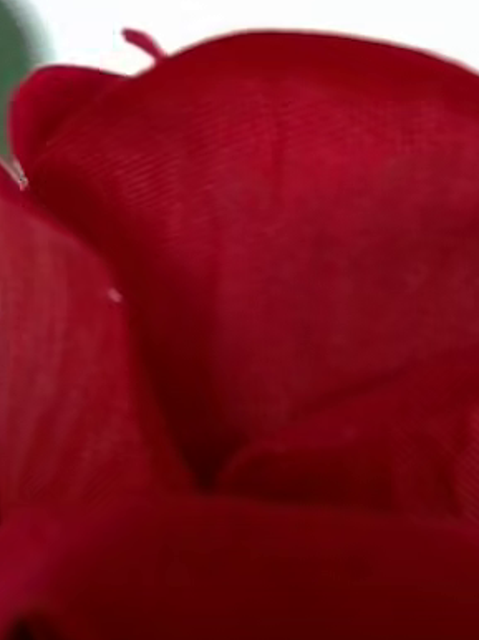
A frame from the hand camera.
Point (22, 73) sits 0.228 m from the camera.
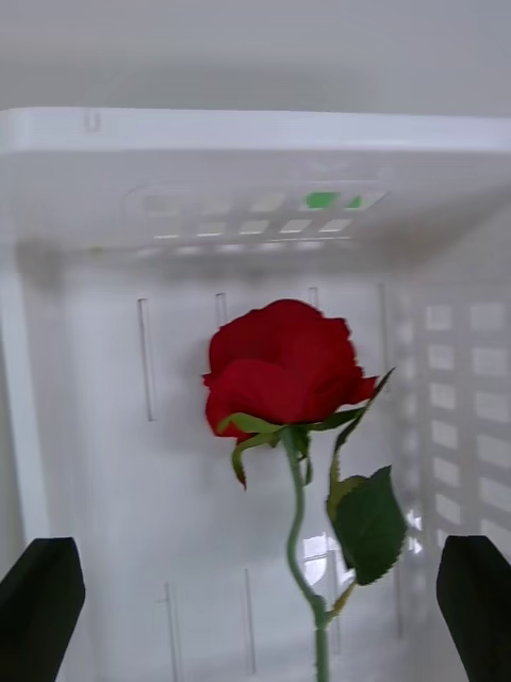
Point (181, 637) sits 0.264 m from the camera.
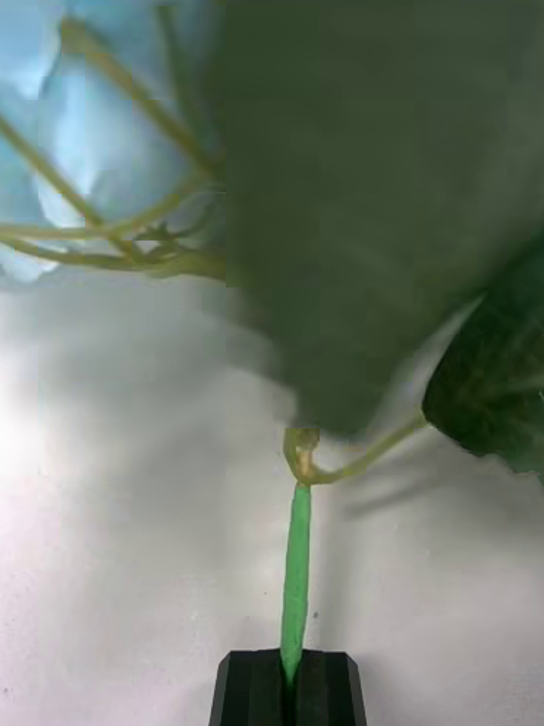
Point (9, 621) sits 0.108 m from the camera.
